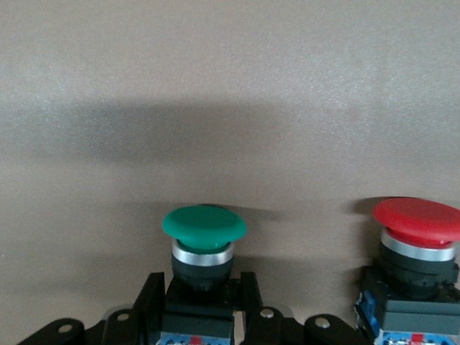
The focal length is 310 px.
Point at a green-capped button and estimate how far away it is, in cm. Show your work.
Position in the image: (203, 227)
Opposite edges: (163, 228), (246, 228)
Size in pixels = 246 - 163 = 83 px
Physical size ≈ 3.8 cm
Depth = focal length · physical size / size in pixels = 310 · 3.8 / 83 = 14.2 cm
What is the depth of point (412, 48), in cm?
13.6
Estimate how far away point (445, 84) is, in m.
0.14
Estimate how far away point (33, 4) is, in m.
0.15
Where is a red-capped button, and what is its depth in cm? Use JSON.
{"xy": [422, 223], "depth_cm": 12.7}
